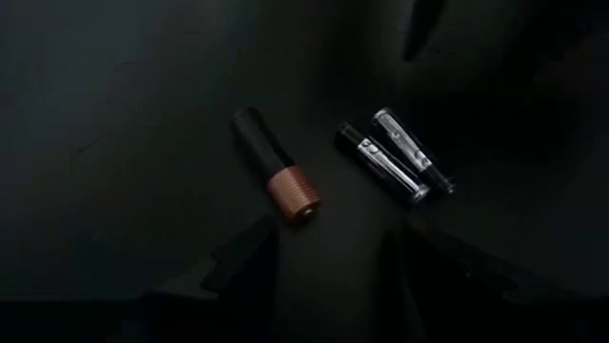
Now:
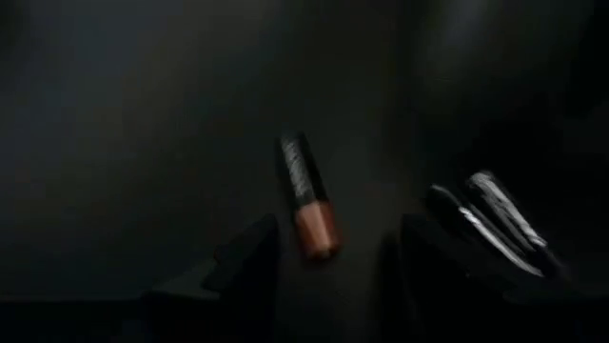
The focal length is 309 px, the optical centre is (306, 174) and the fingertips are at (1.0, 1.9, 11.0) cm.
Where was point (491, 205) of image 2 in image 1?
[394, 140]
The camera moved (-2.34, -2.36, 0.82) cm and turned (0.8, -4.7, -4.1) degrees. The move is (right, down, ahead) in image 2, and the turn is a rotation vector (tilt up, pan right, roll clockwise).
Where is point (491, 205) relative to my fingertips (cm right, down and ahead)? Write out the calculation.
In image 1: (394, 140)
Lens distortion: small
Without the rotation = (394, 140) rotated by (-0.8, 4.7, 4.1) degrees = (424, 151)
Disparity in x = 424 − 491 = -67 px
Pixels from centre = 424 − 306 = 118 px
Depth = (focal length × move right − pixels from centre × move ahead) ÷ disparity = (309 × (-2.34) − 118 × 0.82) ÷ (-67) = (-723.06 − 96.76) ÷ (-67) = -819.82 ÷ (-67) = 12.2 cm
Right of the camera = (x − centre x) × depth ÷ focal length = (491 − 306) × 12.2 ÷ 309 = 7.3 cm
Down from the camera = (y − centre y) × depth ÷ focal length = (205 − 174) × 12.2 ÷ 309 = 1.2 cm
Offset = (right, down, depth) − fingertips = (7.3, 1.2, 12.2) − (1.0, 1.9, 11.0) = (6.3, -0.7, 1.2) cm
Between the fingers? no
